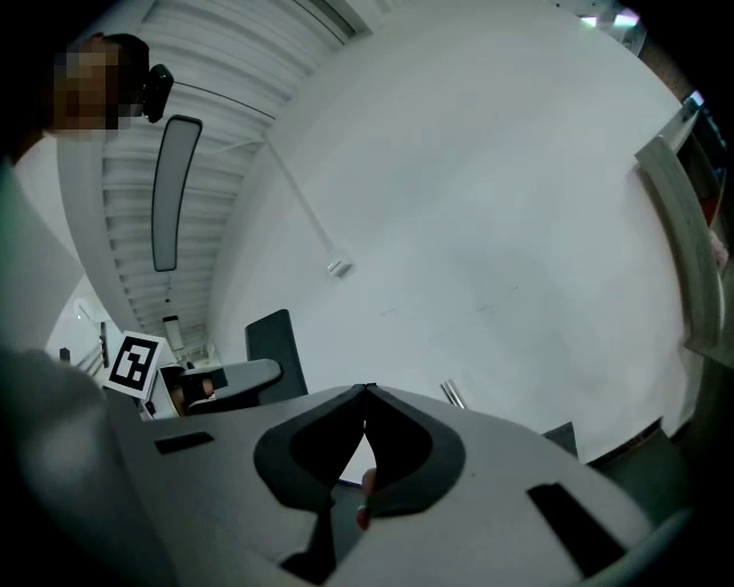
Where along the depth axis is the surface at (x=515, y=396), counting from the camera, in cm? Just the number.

39.4

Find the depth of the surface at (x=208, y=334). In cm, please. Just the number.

238.7

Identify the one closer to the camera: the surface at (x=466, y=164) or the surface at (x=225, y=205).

surface at (x=466, y=164)

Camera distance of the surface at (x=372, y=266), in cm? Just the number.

61.0

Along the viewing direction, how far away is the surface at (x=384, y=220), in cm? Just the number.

56.4

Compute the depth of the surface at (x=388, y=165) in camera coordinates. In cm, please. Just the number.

52.7

